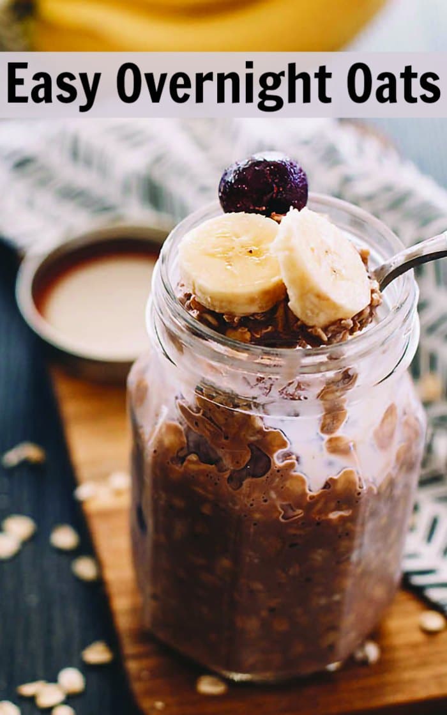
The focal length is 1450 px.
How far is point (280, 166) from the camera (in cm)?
38.9
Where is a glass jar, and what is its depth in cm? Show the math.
Location: (275, 478)
Edge pixels: (246, 678), (314, 195)
Size in the image = √((314 - 246)² + (678 - 195)²) = 488 px
Real size ≈ 13.9 cm
Distance = focal length · real size / size in the image = 1450 · 13.9 / 488 = 41.3 cm
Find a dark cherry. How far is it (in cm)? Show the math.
Location: (264, 185)
Edge pixels: (218, 188), (306, 181)
Size in the image = √((306 - 218)² + (188 - 181)²) = 88 px
Real size ≈ 2.4 cm
Distance = focal length · real size / size in the image = 1450 · 2.4 / 88 = 39.5 cm
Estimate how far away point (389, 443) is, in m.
0.417
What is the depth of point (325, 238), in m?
0.381
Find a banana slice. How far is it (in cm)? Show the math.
Location: (320, 269)
Edge pixels: (291, 209), (343, 317)
Size in the image = √((343 - 291)² + (317 - 209)²) = 120 px
Real size ≈ 3.1 cm
Distance = focal length · real size / size in the image = 1450 · 3.1 / 120 = 37.5 cm
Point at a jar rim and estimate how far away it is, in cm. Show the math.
Location: (283, 353)
Edge pixels: (149, 304), (414, 306)
Size in the image = √((414 - 149)² + (306 - 304)²) = 265 px
Real size ≈ 7.0 cm
Distance = focal length · real size / size in the image = 1450 · 7.0 / 265 = 38.3 cm
